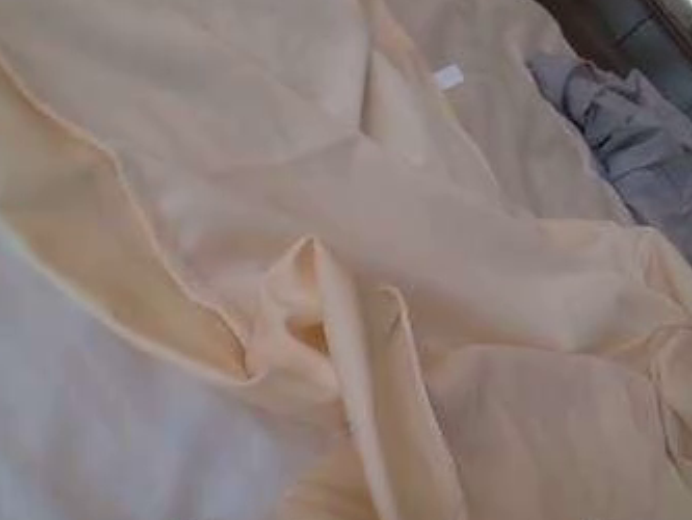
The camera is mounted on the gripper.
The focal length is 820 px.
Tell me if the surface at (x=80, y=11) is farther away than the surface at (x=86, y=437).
yep
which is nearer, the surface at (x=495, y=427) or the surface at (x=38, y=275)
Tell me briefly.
Looks like the surface at (x=38, y=275).
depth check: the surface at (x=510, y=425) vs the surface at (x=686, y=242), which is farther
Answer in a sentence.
The surface at (x=686, y=242) is more distant.
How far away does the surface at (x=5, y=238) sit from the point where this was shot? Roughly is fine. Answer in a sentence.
That's 0.23 meters.
